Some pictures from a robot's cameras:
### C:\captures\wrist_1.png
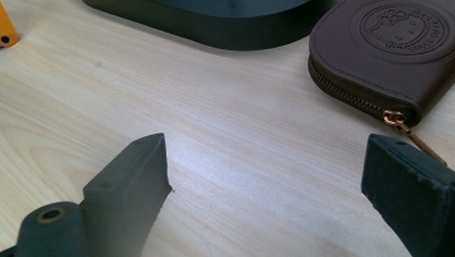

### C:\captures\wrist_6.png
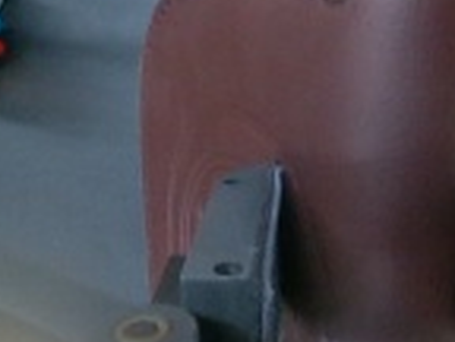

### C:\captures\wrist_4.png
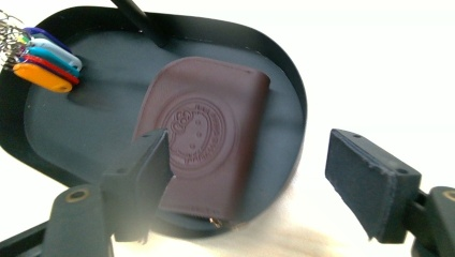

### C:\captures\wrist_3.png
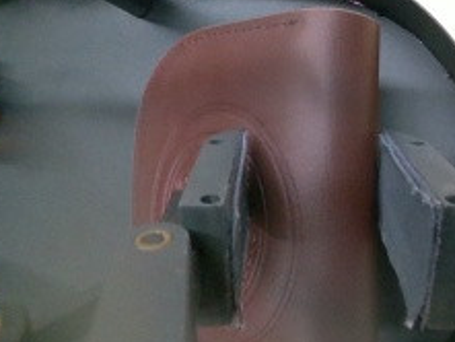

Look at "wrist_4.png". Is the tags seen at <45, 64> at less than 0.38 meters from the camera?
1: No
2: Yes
2
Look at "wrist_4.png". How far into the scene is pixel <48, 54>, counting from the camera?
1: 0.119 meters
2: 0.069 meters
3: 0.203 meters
3
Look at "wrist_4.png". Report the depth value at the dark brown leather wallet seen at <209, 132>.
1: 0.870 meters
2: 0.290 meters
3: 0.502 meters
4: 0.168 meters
4
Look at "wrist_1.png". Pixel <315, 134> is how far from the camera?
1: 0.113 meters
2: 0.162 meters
2
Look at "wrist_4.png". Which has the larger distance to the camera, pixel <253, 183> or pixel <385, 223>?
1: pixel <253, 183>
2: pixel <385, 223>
1
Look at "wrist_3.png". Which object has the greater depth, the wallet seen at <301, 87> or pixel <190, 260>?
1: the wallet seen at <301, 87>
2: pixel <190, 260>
1
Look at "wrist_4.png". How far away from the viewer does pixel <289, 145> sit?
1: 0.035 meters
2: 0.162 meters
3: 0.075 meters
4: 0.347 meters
2
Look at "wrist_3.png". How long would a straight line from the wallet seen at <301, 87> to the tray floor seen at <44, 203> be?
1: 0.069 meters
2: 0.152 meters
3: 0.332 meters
2
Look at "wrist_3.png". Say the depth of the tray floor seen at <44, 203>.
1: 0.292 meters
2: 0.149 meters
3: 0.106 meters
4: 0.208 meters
4
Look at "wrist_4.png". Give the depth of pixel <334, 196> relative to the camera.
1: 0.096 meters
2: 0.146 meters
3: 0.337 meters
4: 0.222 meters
2
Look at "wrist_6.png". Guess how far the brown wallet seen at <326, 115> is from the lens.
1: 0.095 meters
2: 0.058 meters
1
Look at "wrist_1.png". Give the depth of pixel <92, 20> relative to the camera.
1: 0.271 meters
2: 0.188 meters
1
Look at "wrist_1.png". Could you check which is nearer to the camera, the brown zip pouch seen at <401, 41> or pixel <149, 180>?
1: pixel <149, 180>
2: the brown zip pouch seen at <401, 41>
1
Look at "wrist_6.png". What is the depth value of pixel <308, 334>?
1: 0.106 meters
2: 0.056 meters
1
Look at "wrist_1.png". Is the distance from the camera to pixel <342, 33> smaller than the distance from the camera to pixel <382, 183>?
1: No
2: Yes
1
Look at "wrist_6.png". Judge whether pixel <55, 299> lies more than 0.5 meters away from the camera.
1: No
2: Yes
1
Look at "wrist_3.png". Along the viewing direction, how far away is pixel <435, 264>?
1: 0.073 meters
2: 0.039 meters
1
